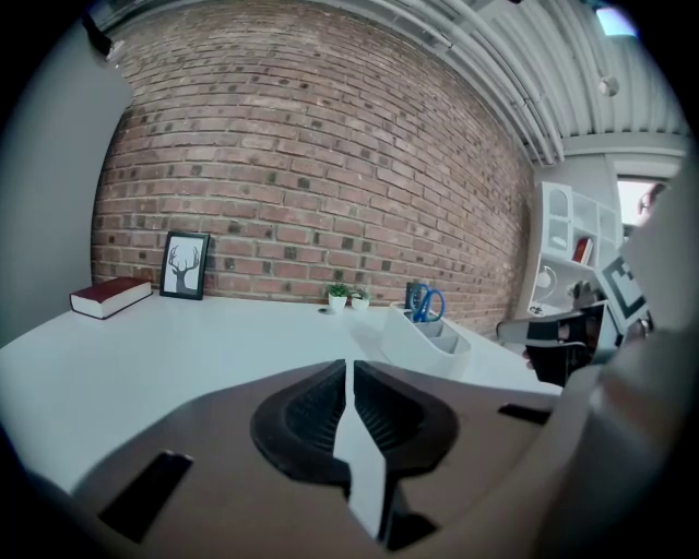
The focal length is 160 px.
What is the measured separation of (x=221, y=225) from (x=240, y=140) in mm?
296

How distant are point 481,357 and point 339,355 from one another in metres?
0.370

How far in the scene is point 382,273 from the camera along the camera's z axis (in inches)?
26.20

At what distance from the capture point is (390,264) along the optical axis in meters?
0.671

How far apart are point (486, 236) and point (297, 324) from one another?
1.241m

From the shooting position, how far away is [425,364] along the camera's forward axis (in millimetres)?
222

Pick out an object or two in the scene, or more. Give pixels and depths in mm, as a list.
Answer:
- container [419, 342]: 238 mm
- scissors [426, 302]: 291 mm

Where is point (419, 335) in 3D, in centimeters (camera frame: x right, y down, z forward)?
(11.1, 8.8, 23.9)

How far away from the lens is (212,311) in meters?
0.367

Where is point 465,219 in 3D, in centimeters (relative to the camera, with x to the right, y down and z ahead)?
(66.6, -34.0, 79.7)

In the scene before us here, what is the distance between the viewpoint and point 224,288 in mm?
470

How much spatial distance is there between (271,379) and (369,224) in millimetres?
603

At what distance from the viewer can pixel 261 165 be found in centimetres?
43.5

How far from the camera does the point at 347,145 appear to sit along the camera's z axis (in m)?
0.512

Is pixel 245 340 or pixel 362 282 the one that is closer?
pixel 245 340

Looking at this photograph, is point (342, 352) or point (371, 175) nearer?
point (342, 352)

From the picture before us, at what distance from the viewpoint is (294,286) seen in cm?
55.3

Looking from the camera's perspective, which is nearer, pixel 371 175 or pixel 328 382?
pixel 328 382
